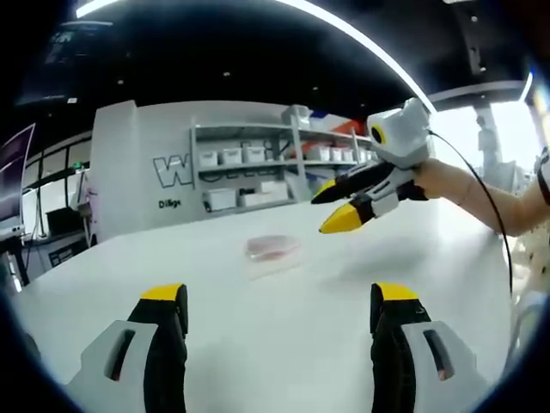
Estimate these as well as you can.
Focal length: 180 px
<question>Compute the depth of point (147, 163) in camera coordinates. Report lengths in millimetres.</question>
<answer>2253 millimetres</answer>
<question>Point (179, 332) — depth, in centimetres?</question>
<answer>6.5 centimetres</answer>
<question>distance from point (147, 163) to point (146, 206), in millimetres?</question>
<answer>654 millimetres</answer>
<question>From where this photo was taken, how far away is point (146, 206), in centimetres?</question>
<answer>223.9 centimetres</answer>
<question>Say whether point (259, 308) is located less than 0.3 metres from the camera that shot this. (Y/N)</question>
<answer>Y</answer>
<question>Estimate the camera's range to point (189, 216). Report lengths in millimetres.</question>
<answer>2616 millimetres</answer>
